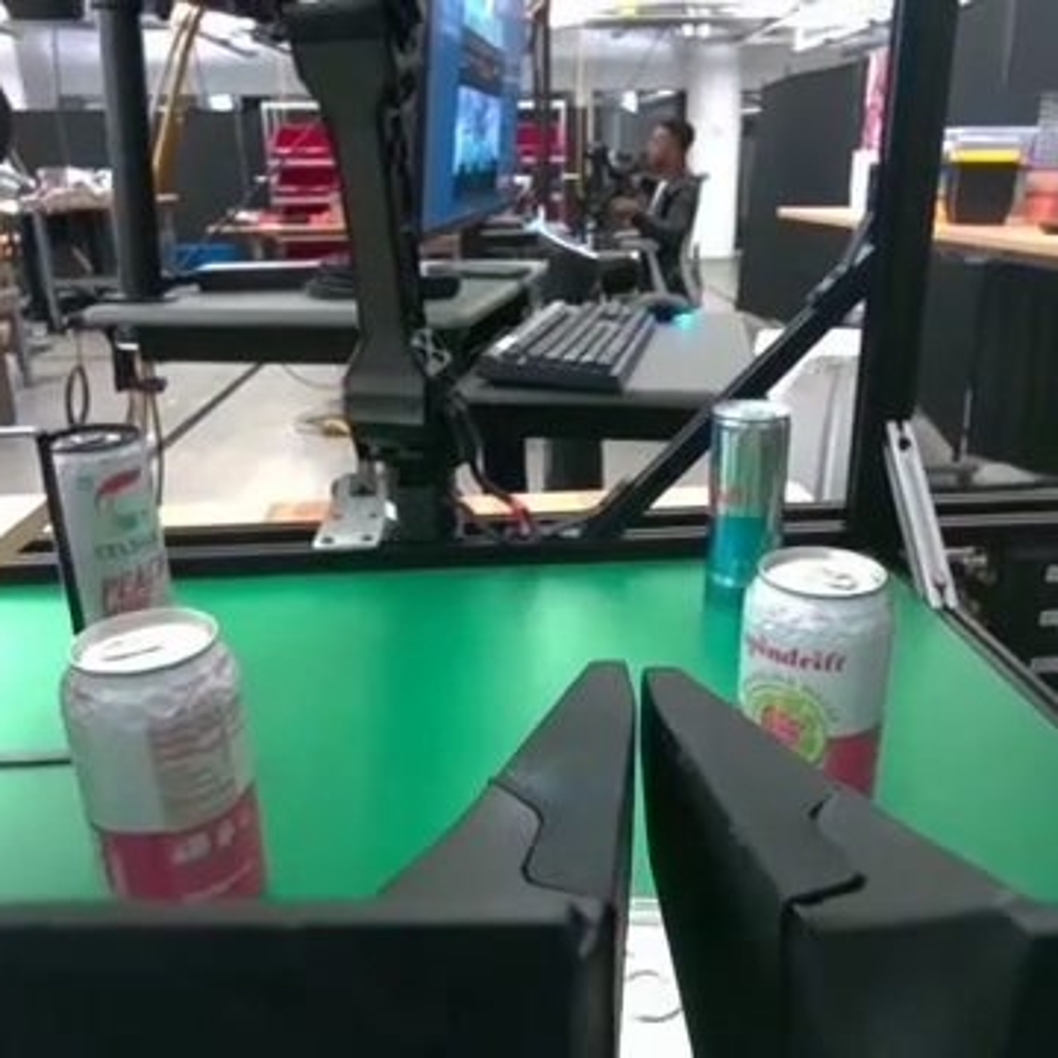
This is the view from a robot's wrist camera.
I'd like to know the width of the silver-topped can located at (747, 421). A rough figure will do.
The width across the silver-topped can located at (747, 421) works out to 0.05 metres.
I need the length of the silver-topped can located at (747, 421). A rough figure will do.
At its longest, the silver-topped can located at (747, 421) measures roughly 0.13 metres.
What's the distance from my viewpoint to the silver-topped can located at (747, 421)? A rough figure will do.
The silver-topped can located at (747, 421) appears at a camera distance of 0.64 metres.
